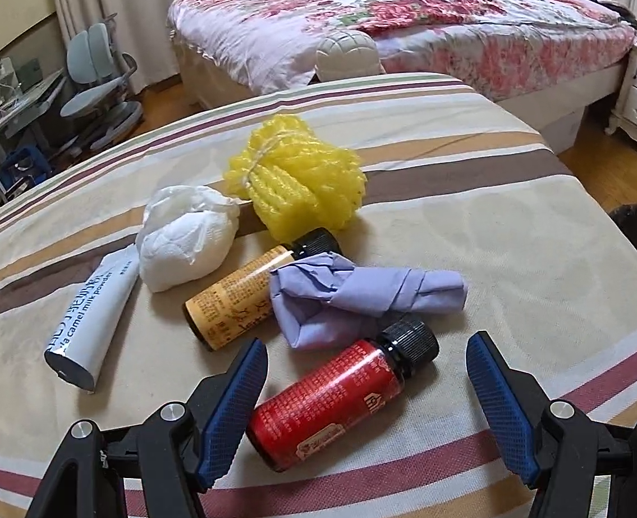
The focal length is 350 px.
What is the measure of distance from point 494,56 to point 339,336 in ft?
2.428

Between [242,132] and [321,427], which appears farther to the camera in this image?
[242,132]

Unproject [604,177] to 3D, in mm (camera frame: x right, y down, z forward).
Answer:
(1171, -342, 1036)

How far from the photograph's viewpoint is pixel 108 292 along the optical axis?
0.491 ft

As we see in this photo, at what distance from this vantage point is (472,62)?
56.0 cm

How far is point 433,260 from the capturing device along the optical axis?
0.504ft

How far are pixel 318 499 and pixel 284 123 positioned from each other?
0.164 meters

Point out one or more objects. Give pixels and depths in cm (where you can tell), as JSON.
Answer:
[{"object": "crumpled lilac paper", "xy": [362, 296], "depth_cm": 12.0}, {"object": "striped bedspread", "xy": [474, 226], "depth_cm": 16.4}, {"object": "orange bottle", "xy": [241, 296], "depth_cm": 13.2}, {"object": "red bottle", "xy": [342, 403], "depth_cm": 10.0}, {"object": "yellow foam net", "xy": [297, 183]}, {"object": "white wad", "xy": [185, 237], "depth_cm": 14.5}]

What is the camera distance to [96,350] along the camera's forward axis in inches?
5.07

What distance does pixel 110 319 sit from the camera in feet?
0.471

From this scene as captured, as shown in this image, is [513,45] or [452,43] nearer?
[452,43]

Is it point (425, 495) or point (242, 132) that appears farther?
point (242, 132)

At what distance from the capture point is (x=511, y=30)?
0.565 meters

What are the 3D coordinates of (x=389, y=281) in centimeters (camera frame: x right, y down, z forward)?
(2.6, 0.8, 12.4)

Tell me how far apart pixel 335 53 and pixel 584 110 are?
1411 millimetres

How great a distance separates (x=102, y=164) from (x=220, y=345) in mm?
271

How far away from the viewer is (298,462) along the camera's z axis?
0.321 feet

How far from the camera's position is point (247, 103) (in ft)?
0.996
